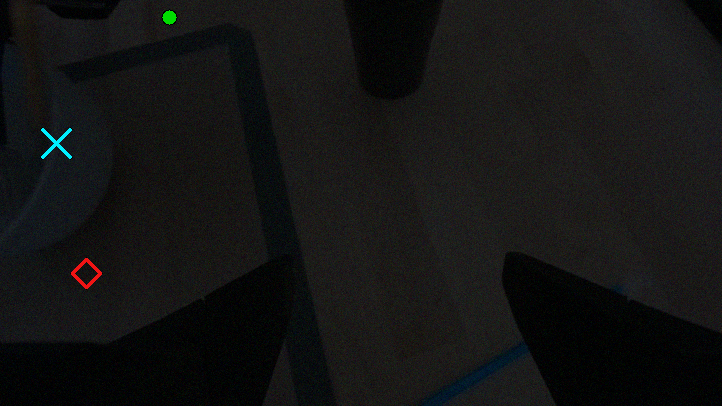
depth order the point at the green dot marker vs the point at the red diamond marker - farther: the point at the green dot marker
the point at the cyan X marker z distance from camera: 9 in
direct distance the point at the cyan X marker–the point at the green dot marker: 8 in
